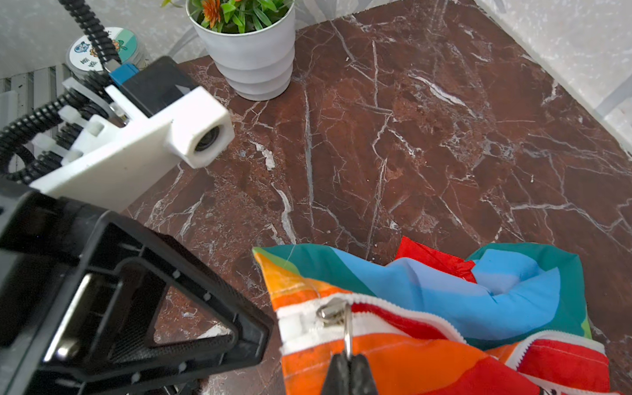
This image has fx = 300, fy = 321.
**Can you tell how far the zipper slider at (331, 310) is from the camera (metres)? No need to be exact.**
0.11 m.

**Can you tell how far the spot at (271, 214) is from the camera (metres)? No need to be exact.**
0.37 m.

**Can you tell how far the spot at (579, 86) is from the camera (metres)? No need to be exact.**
0.45 m.

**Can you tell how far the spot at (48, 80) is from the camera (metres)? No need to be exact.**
0.49 m.

